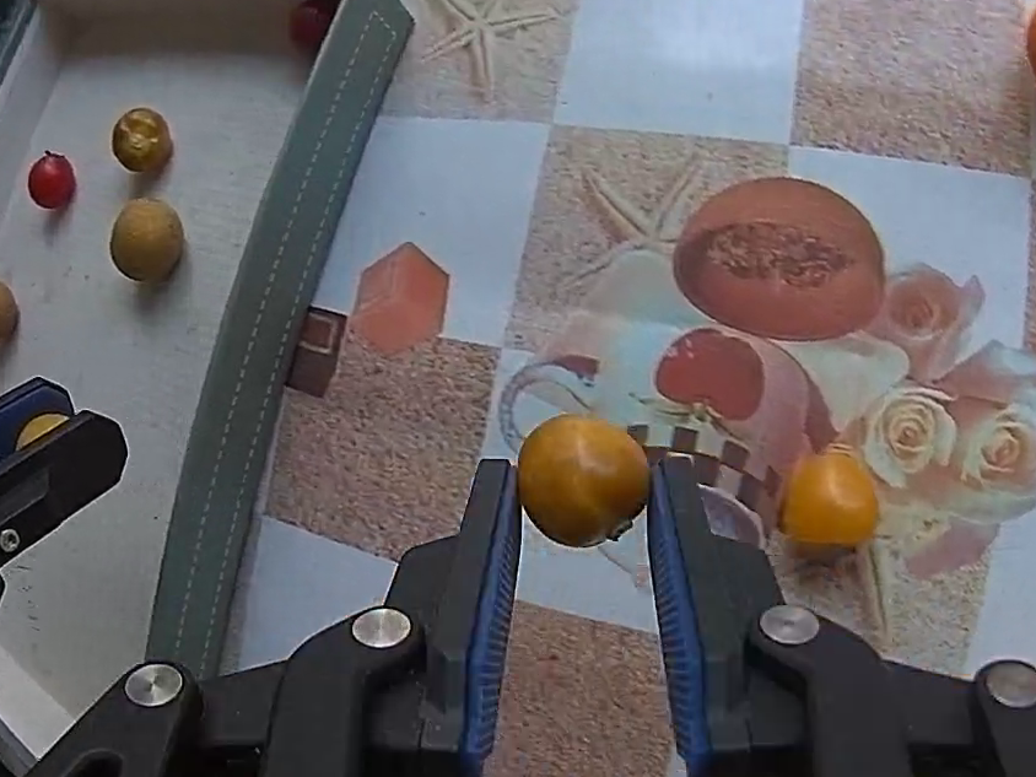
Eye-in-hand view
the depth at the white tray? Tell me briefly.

21.1 cm or so.

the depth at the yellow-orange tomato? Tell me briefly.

11.0 cm or so.

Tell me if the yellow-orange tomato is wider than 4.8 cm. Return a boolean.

false

